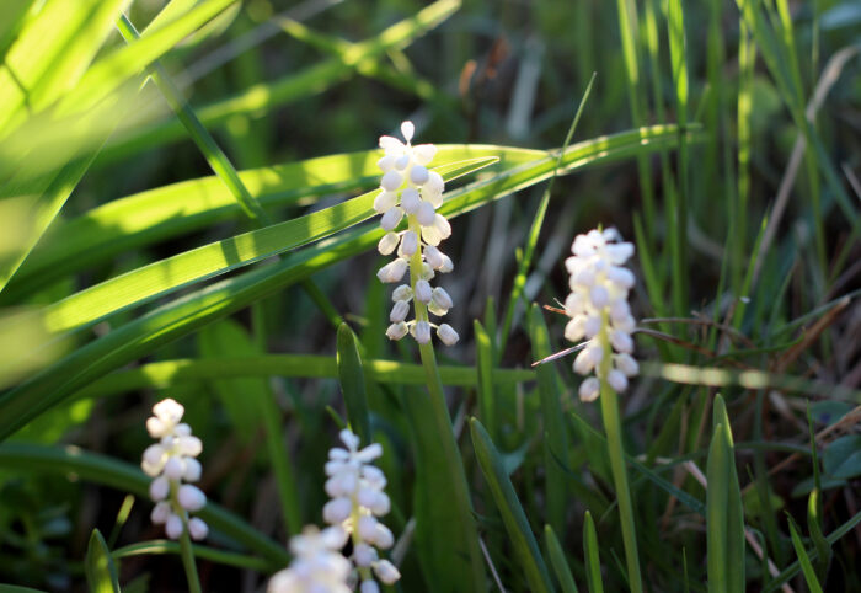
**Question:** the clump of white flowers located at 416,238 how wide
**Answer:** 1.4cm

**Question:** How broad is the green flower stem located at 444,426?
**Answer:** 0.4cm

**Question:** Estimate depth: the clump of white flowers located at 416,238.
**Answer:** 25.2cm

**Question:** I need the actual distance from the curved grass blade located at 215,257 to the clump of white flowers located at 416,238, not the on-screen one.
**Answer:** 5.8cm

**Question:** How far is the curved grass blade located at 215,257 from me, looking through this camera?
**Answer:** 28.8cm

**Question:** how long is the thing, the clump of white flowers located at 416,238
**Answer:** 4.5cm

